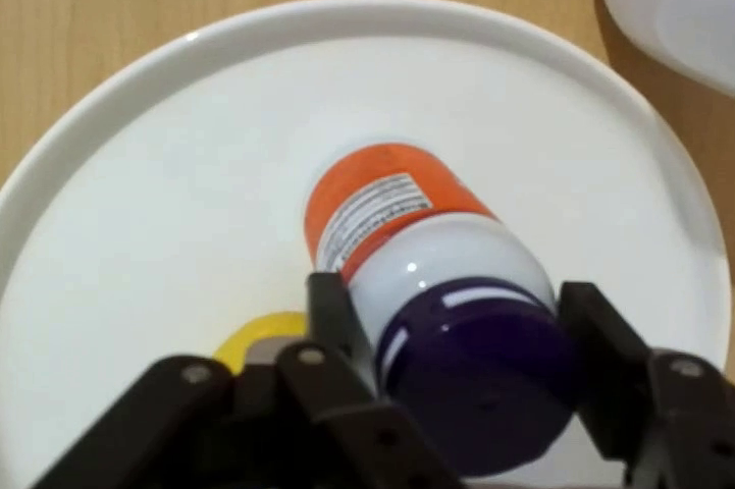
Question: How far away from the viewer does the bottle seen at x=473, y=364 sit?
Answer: About 0.140 metres.

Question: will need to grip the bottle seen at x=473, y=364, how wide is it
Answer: About 0.040 metres.

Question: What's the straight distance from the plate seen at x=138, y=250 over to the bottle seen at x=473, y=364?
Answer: About 0.131 metres.

